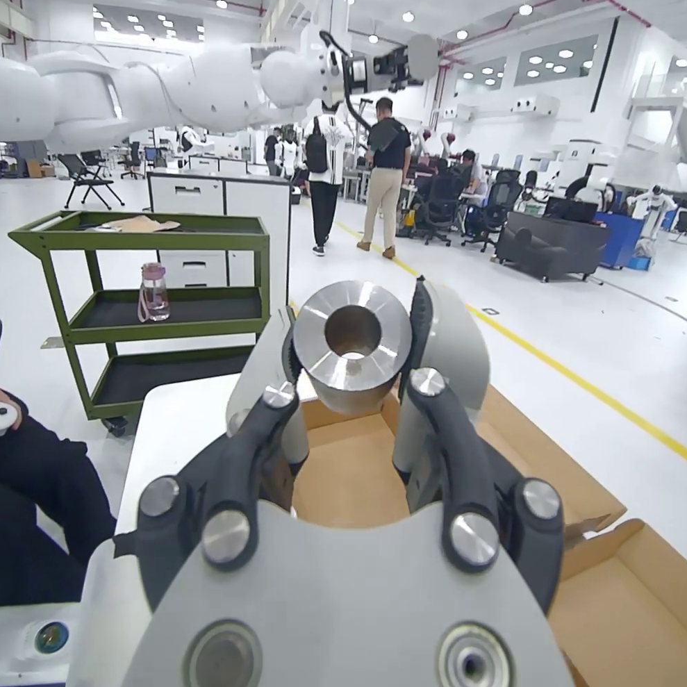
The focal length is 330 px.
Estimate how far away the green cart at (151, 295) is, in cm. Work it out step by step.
Actual span ≈ 70.6 cm
Opposite edges: (61, 335), (268, 245)
Apparent span = sqrt((268 - 61)^2 + (335 - 245)^2) = 226 px
Distance from the camera = focal length * actual span / apparent span = 330 * 70.6 / 226 = 103.1 cm
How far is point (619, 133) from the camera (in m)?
4.167
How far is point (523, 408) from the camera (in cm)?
145.7
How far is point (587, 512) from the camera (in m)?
0.456
